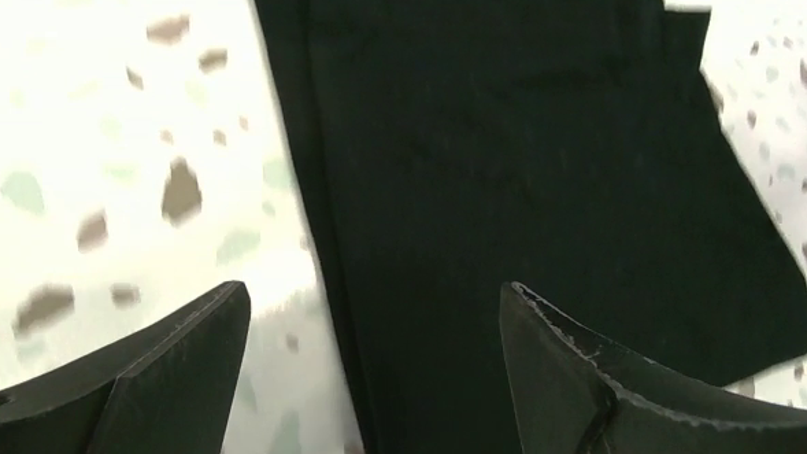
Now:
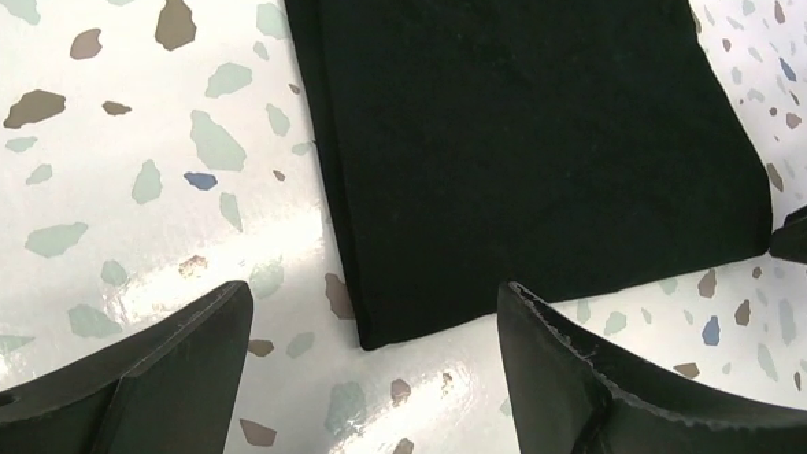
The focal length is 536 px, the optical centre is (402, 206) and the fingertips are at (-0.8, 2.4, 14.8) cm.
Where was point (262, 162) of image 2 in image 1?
[275, 332]
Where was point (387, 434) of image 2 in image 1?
out of view
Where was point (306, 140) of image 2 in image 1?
[318, 301]
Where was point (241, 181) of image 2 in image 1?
[255, 356]
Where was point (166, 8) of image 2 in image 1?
[171, 176]
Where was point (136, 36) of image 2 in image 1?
[142, 210]
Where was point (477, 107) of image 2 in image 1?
[493, 242]
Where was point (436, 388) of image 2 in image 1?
out of view
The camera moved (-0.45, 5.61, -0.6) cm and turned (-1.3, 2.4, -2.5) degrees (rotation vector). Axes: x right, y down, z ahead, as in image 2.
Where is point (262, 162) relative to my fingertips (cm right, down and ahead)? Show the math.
In image 1: (275, 332)
Lens distortion: small
With the camera's turn undone = (275, 332) rotated by (1.3, -2.4, 2.5) degrees = (247, 314)
Shift in y = 314 - 162 = 152 px
Pixels from centre = 314 - 206 = 108 px
Depth = (focal length · move down - pixels from centre · move ahead) / shift = (536 · 5.61 - 108 · (-0.6)) / 152 = (3006.96 - (-64.8)) / 152 = 3071.76 / 152 = 20.2 cm
Right of the camera = (x - centre x) · depth / focal length = (262 - 402) · 20.2 / 536 = -5.3 cm
Down from the camera = (y - centre y) · depth / focal length = (162 - 206) · 20.2 / 536 = -1.7 cm
Offset = (right, down, depth) - fingertips = (-5.3, -1.7, 20.2) - (-0.8, 2.4, 14.8) = (-4.5, -4.1, 5.4) cm
If I closed now, would that point be between the fingertips? no
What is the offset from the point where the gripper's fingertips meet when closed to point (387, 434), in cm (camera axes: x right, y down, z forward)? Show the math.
In image 1: out of view, so can't triangulate
Depth ≈ 19.7 cm
Right of the camera = (x - centre x) · depth / focal length = (387 - 402) · 19.7 / 536 = -0.6 cm
Down from the camera = (y - centre y) · depth / focal length = (434 - 206) · 19.7 / 536 = 8.4 cm
Offset = (right, down, depth) - fingertips = (-0.6, 8.4, 19.7) - (-0.8, 2.4, 14.8) = (0.2, 6.0, 4.9) cm
If I closed now, would that point be between the fingertips? no
